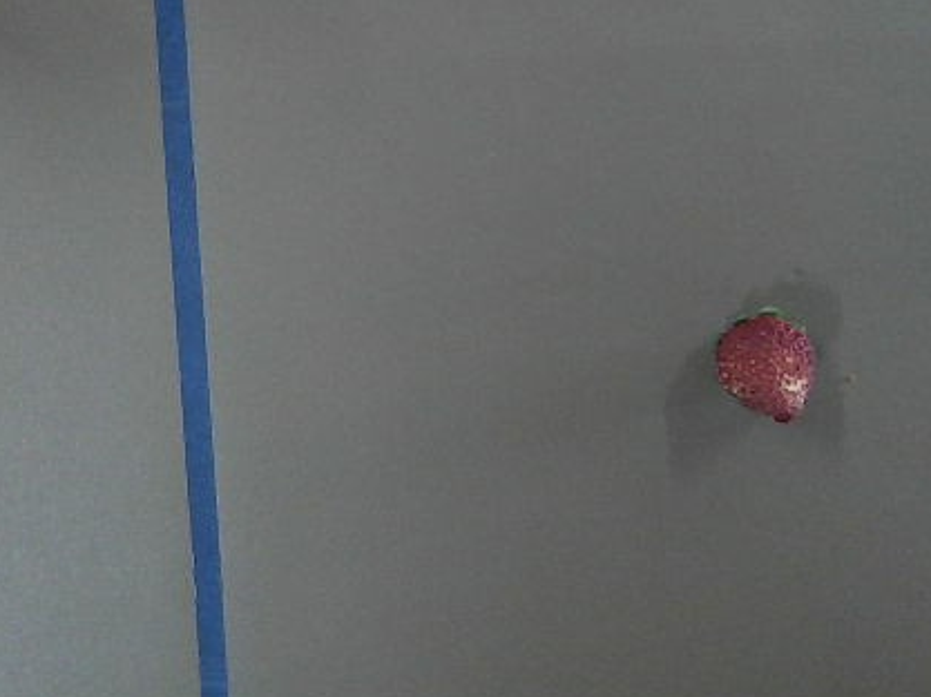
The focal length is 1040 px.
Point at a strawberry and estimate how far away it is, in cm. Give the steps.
Position in the image: (764, 349)
Endpoints: (726, 333), (810, 392)
Size in the image = √((810 − 726)² + (392 − 333)²) = 103 px
Real size ≈ 3.1 cm
Distance from the camera = focal length × real size / size in the image = 1040 × 3.1 / 103 = 31.3 cm
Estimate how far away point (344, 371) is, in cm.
35.6
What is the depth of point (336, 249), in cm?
35.1
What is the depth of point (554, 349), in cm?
35.3
